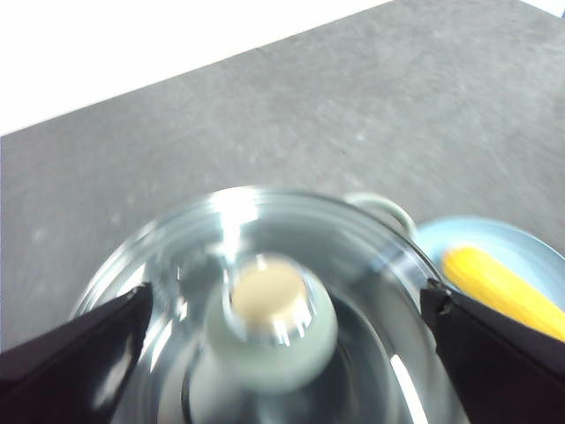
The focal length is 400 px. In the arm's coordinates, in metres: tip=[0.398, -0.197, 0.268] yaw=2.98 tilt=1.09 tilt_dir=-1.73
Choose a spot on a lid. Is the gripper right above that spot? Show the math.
Lid: at (385, 375)
Going straight down, the gripper lands at: (291, 393)
Error right in the image ≈ 0.072 m
Error up in the image ≈ 0.045 m
Image right, in the arm's axes = (cos(yaw), sin(yaw)) = (cos(2.98), sin(2.98)) = (-0.987, 0.161)
Image up, in the arm's axes = (-sin(yaw), cos(yaw)) = (-0.161, -0.987)
Move = error right × image right + error up × image up = 0.072 × (-0.987, 0.161) + 0.045 × (-0.161, -0.987) = (-0.078, -0.033) m
New position = tip + move = (0.398, -0.197) + (-0.078, -0.033) = (0.320, -0.230) m
Distance to move = √((-0.078)² + (-0.033)²) = 0.085 m
Lined up (within 0.02 m)? 0.085 ≥ 0.02, so no
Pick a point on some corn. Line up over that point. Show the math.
Corn: at (470, 268)
Going straight down, the gripper lands at: (291, 393)
Error right in the image ≈ 0.175 m
Error up in the image ≈ 0.152 m
Image right, in the arm's axes = (cos(yaw), sin(yaw)) = (cos(2.98), sin(2.98)) = (-0.987, 0.161)
Image up, in the arm's axes = (-sin(yaw), cos(yaw)) = (-0.161, -0.987)
Move = error right × image right + error up × image up = 0.175 × (-0.987, 0.161) + 0.152 × (-0.161, -0.987) = (-0.197, -0.122) m
New position = tip + move = (0.398, -0.197) + (-0.197, -0.122) = (0.201, -0.319) m
Distance to move = √((-0.197)² + (-0.122)²) = 0.232 m
Lined up to begin with (within 0.02 m)? 0.232 ≥ 0.02, so no
